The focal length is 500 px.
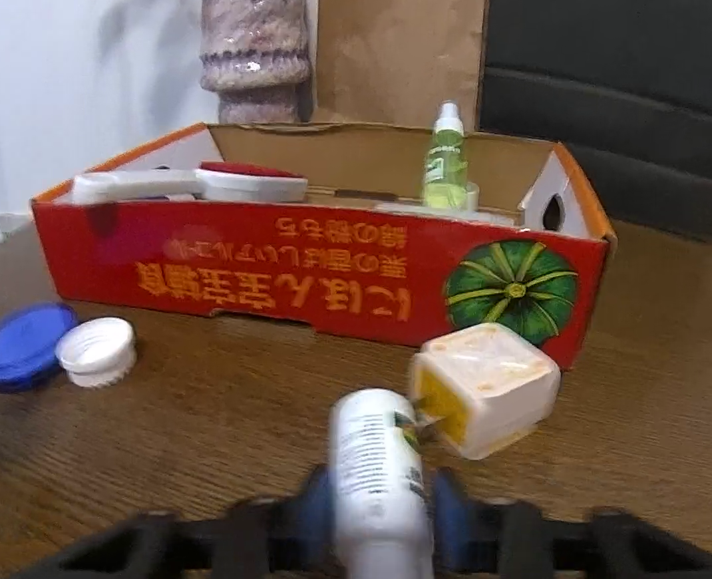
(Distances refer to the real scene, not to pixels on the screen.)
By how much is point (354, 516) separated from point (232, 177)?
26.1cm

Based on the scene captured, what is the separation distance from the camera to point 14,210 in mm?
1020

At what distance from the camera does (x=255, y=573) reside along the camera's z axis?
0.064 meters

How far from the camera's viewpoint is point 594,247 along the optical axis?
0.626 feet

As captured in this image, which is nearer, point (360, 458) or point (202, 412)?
point (360, 458)

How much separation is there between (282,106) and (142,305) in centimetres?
37.6

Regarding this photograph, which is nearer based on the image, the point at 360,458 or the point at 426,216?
the point at 360,458

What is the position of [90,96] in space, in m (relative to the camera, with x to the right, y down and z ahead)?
(-0.492, -0.376, 0.779)

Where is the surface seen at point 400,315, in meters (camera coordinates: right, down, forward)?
(0.021, 0.012, 0.234)

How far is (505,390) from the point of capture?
16.5 cm

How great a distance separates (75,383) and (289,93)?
459mm

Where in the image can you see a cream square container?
[485, 388]

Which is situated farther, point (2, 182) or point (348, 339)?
point (2, 182)

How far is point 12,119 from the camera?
34.86 inches

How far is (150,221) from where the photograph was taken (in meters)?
0.244

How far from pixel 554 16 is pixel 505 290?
0.337 metres

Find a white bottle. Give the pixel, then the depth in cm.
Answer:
[378,480], 12.3 cm

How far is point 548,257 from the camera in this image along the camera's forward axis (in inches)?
7.82

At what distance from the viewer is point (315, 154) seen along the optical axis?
0.445m
